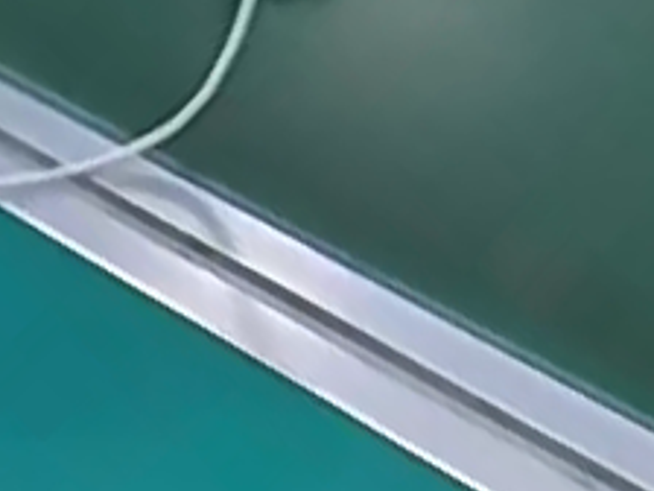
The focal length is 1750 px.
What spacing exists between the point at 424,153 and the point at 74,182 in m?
0.12

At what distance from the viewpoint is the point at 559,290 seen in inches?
22.36

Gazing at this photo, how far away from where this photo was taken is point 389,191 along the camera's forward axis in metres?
0.56

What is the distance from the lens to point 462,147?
1.918 ft

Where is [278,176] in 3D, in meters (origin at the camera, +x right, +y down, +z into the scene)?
(-0.015, -0.021, 0.541)

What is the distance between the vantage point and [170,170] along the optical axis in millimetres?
532

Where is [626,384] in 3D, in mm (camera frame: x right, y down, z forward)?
(97, 45, 564)

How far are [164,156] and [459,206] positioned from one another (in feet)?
0.33

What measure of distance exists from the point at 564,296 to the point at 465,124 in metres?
0.07

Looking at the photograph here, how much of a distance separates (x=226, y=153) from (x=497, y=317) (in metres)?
0.10

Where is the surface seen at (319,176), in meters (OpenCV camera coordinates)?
(-0.002, -0.022, 0.549)

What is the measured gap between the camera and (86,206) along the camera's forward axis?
528mm

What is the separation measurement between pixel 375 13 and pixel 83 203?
135 millimetres

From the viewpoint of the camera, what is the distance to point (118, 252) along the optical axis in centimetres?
52.6

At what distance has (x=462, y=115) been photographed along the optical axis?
23.37 inches

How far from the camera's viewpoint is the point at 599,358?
0.56 meters

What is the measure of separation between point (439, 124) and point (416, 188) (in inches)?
1.26

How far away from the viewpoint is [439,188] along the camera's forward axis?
57.0 cm
